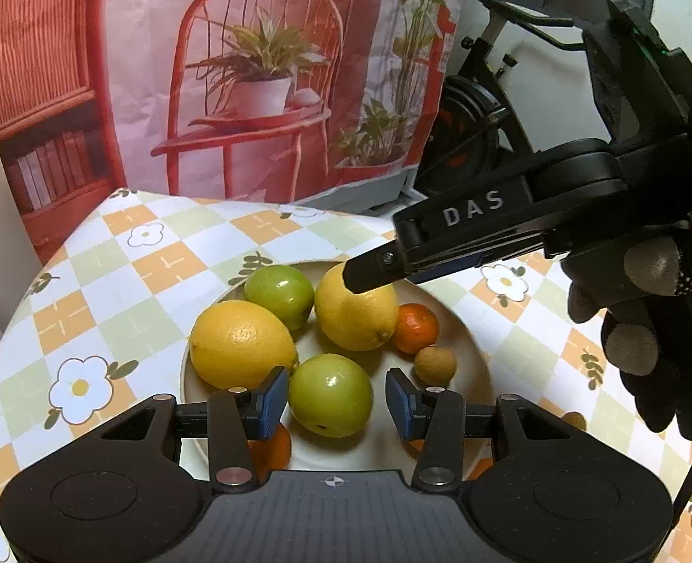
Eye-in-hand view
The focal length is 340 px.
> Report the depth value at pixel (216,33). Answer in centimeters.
47.5
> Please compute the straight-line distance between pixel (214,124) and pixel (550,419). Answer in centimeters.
71.3
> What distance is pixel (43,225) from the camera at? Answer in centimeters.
42.4
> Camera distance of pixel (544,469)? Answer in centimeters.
5.5
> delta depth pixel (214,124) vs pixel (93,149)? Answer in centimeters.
17.2
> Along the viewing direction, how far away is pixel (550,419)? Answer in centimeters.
7.6
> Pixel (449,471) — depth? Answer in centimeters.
6.0
